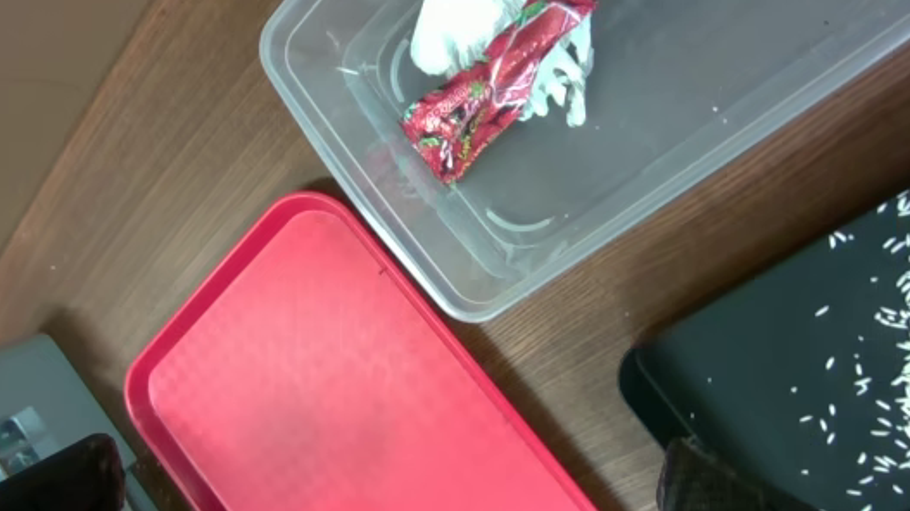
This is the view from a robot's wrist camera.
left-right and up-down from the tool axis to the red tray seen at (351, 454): 3.1cm to the left, 24.5cm down
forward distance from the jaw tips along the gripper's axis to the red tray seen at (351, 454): 25.6cm
